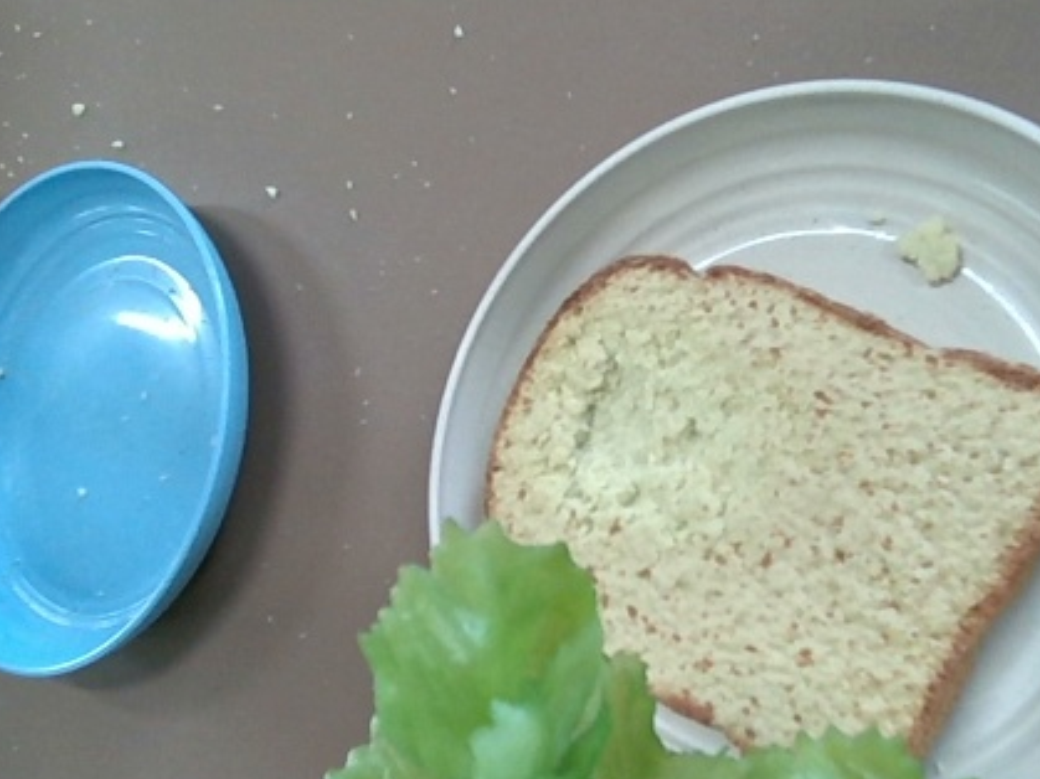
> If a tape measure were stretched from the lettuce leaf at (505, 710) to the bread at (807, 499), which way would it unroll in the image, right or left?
right
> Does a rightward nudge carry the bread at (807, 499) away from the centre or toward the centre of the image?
away from the centre
